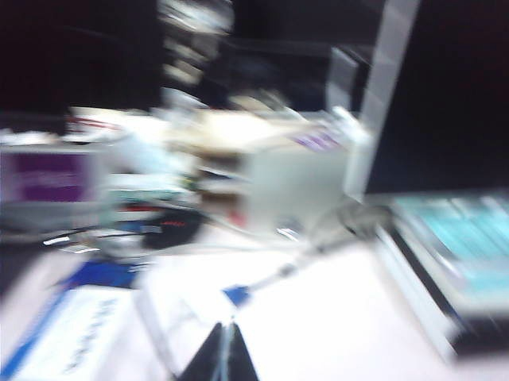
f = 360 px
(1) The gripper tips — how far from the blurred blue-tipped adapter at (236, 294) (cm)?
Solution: My estimate: 40.5 cm.
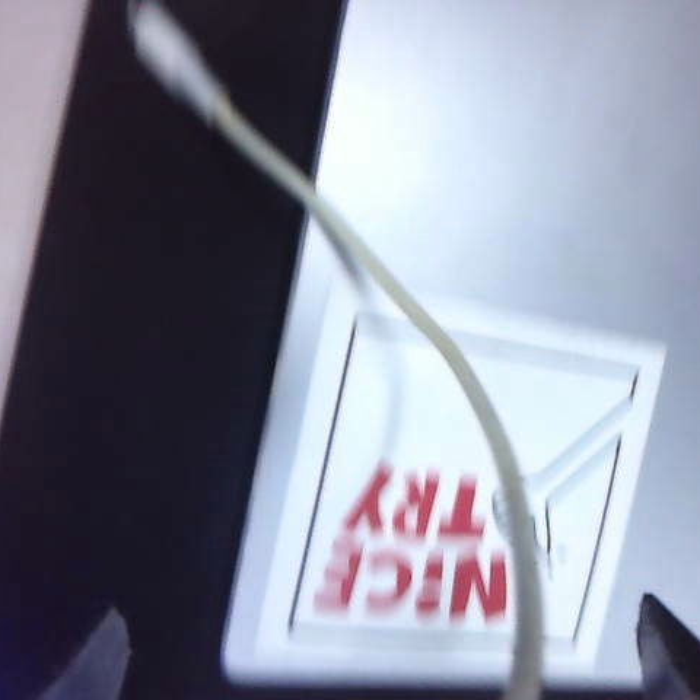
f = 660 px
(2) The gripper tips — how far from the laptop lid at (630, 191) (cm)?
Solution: My estimate: 12.8 cm.
